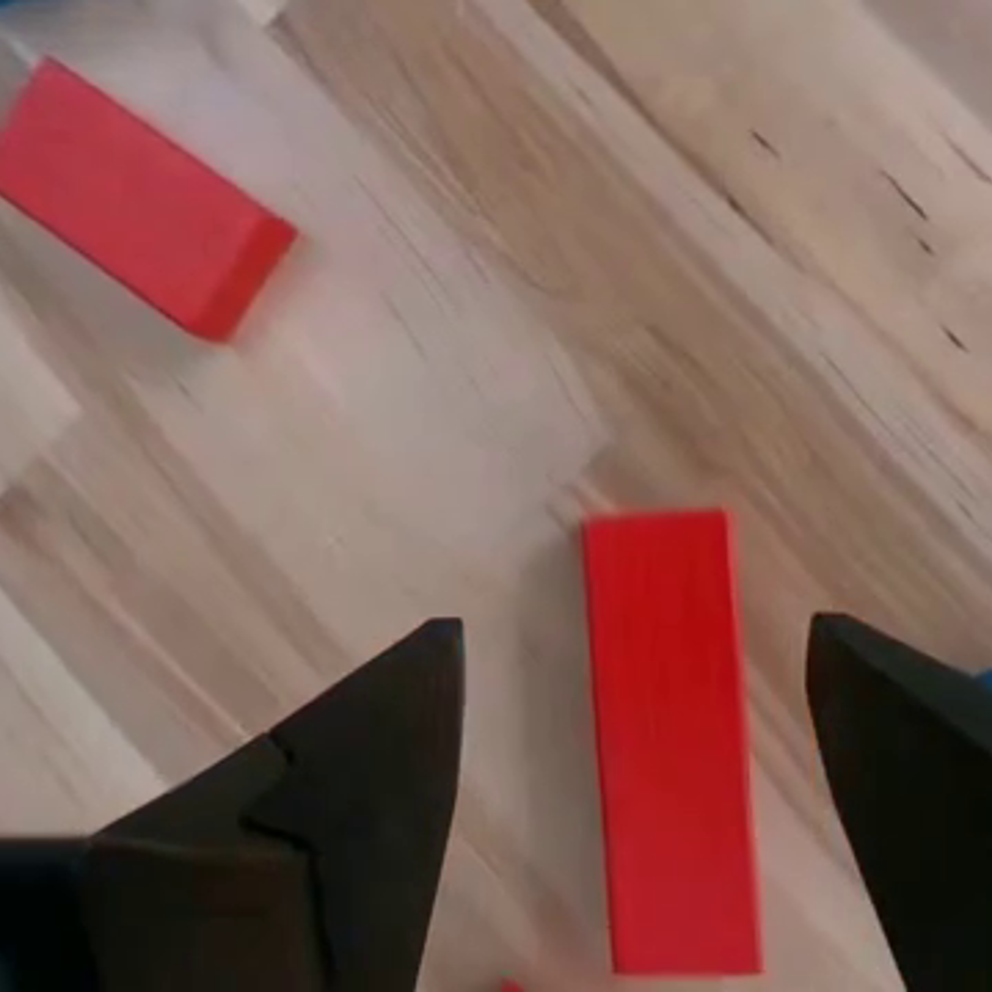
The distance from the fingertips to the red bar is 61 millimeters.
